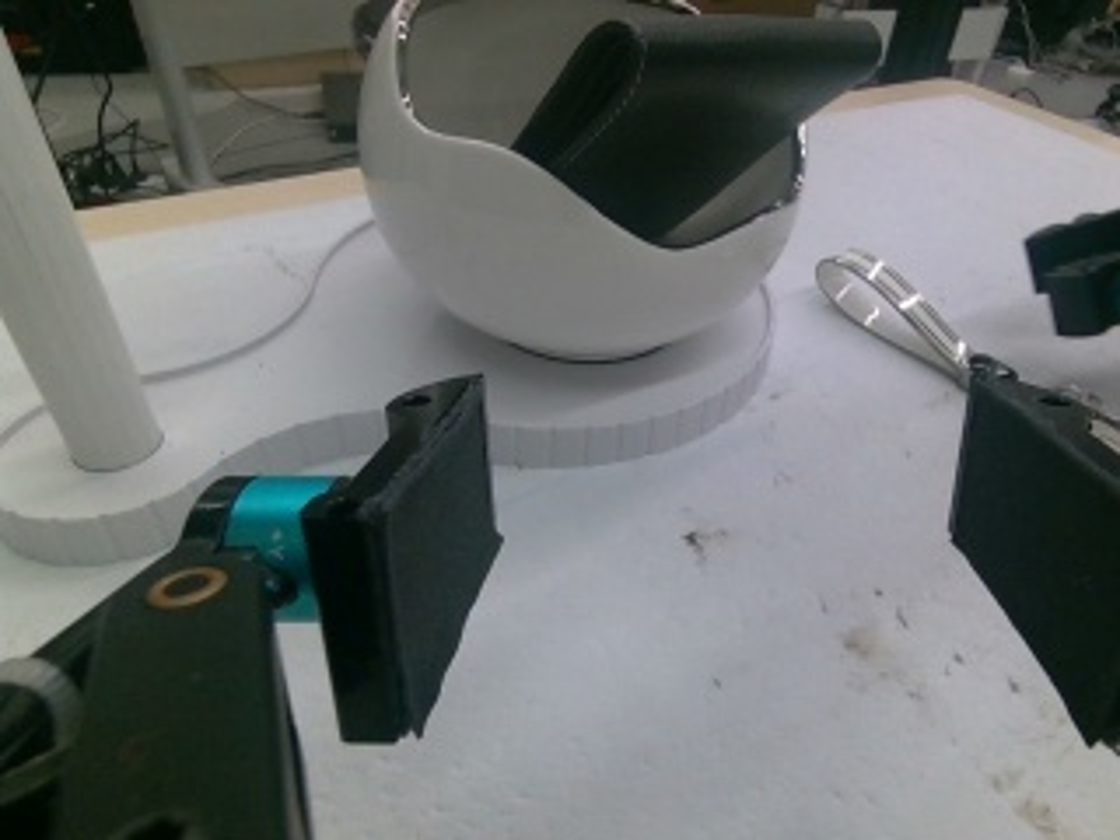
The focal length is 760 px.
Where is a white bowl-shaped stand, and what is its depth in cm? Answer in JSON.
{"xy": [565, 246], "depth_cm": 19.2}
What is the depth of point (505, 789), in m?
0.156
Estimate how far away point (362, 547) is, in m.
0.073
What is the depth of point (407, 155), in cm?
19.3
